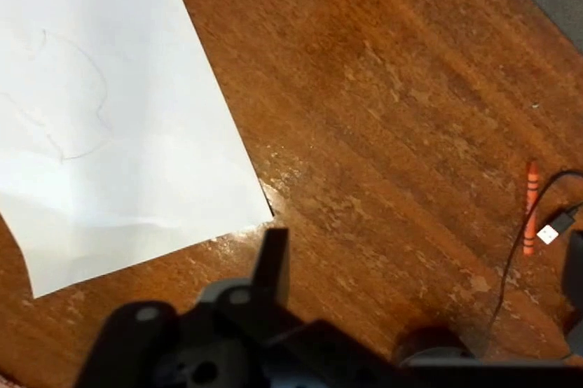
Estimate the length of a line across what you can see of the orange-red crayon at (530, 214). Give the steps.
Physical size ≈ 8.3 cm
Edge pixels: (528, 255), (534, 161)
Size in pixels = √((534 − 528)² + (255 − 161)²) = 94 px
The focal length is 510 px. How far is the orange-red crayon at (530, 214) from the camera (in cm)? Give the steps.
Depth = focal length × physical size / size in pixels = 510 × 8.3 / 94 = 45.0 cm
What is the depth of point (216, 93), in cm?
39.4
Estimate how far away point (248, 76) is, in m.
0.389
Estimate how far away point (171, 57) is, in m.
0.384
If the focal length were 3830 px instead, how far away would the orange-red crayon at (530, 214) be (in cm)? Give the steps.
Depth = focal length × physical size / size in pixels = 3830 × 8.3 / 94 = 338.2 cm
